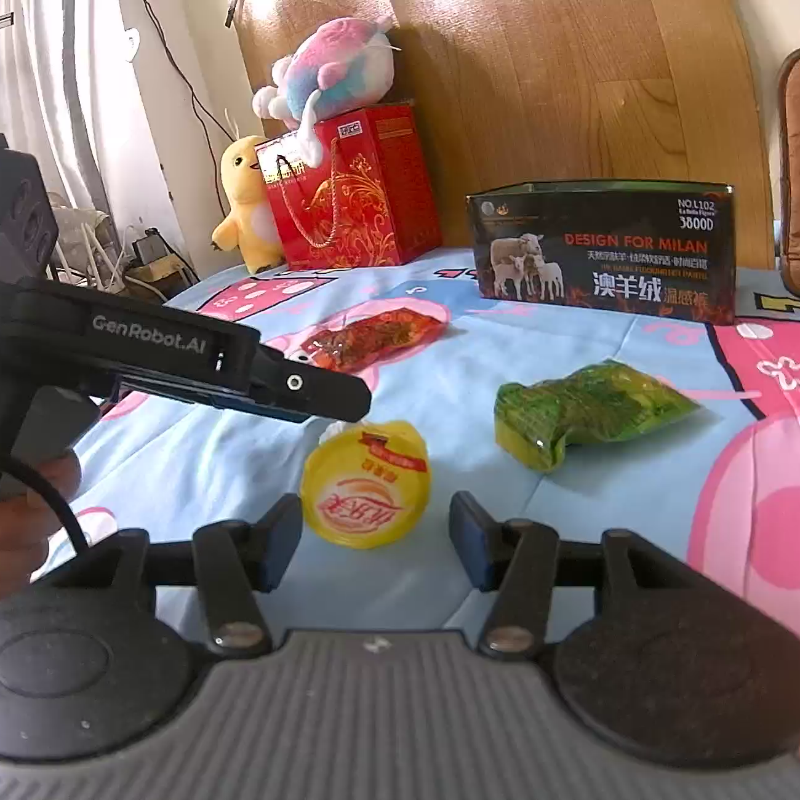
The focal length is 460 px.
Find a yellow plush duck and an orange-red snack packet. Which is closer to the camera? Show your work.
Yellow plush duck: at (250, 226), depth: about 64.8 cm
Orange-red snack packet: at (349, 348), depth: about 30.1 cm
Depths: 30.1 < 64.8
Closer to the camera: orange-red snack packet
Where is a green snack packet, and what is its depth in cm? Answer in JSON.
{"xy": [608, 401], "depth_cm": 17.9}
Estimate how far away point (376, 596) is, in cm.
14.1
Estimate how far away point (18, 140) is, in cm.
123.3
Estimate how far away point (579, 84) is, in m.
0.364
